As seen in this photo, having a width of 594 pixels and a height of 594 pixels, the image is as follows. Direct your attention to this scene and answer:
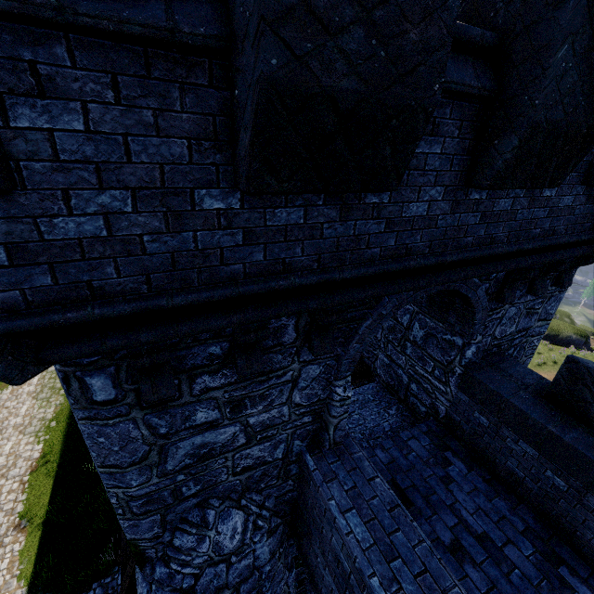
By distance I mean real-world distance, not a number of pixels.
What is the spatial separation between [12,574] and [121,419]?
15.3 metres

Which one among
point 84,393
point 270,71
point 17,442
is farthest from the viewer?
point 17,442

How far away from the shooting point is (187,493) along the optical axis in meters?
4.23

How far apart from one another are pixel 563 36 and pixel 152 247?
3603mm

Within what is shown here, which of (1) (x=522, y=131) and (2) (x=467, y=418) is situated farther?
(2) (x=467, y=418)

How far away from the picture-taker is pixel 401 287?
3.67 metres

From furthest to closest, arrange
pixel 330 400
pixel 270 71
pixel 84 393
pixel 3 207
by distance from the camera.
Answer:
pixel 330 400, pixel 84 393, pixel 3 207, pixel 270 71

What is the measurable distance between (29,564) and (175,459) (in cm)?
1461

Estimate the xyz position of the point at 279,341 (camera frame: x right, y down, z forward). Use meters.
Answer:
(-0.22, 0.56, 3.74)

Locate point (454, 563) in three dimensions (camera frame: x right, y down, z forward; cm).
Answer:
(240, 407, 453)

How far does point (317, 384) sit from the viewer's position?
4441 mm

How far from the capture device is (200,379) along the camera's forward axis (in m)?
3.47

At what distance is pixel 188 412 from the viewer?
11.8 feet

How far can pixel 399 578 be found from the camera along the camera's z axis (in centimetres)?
354

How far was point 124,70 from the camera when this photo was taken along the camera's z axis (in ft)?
5.58

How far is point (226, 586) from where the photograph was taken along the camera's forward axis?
4.64 metres

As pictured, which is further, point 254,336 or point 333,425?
point 333,425

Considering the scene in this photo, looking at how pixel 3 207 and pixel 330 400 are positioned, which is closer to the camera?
pixel 3 207

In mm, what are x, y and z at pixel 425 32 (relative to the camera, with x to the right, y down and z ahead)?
(793, -1628, 1831)

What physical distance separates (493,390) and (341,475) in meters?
3.31

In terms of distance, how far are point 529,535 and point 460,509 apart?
1044mm

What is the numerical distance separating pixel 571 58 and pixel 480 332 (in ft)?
14.7

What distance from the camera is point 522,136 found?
107 inches
